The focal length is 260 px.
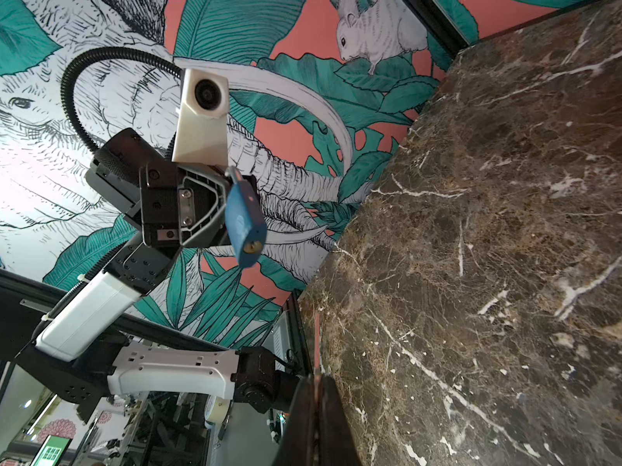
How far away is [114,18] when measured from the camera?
1.699 feet

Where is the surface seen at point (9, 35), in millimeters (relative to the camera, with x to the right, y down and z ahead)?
(-552, -339, 497)

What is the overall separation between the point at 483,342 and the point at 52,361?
1.856ft

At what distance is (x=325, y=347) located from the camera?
0.53 m

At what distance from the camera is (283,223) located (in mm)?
724

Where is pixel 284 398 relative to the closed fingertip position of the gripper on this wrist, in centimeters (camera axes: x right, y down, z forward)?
(-4.9, 23.3, 38.3)

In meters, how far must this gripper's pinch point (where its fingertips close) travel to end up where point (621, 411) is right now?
0.26

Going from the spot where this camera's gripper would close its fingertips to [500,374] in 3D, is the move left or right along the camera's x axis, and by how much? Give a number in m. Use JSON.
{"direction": "right", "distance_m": 0.193}

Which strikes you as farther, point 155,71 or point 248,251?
point 155,71

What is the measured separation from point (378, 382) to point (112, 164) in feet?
1.37

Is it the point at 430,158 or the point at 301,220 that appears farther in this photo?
the point at 301,220

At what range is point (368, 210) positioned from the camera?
0.63 m

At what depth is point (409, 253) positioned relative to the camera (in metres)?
0.45

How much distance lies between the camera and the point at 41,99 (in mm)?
537

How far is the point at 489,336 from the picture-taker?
0.28 m

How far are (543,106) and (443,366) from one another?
35.2 centimetres

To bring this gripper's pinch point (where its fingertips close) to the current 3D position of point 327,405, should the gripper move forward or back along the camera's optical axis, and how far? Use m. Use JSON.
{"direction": "back", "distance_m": 0.020}

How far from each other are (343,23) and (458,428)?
2.350 ft

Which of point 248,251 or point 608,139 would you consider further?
point 608,139

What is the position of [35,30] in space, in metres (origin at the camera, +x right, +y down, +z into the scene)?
(-0.509, -0.351, 0.502)

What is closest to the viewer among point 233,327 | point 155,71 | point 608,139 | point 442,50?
point 608,139

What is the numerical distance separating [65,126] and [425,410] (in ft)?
2.65

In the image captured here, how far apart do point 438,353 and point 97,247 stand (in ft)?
2.55

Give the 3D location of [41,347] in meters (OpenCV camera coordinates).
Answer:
(-0.375, 0.148, 0.361)

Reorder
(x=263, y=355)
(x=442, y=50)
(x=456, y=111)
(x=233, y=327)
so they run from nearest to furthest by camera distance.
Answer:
1. (x=263, y=355)
2. (x=456, y=111)
3. (x=442, y=50)
4. (x=233, y=327)

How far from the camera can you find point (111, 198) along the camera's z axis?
0.940 feet

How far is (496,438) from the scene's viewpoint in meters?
0.24
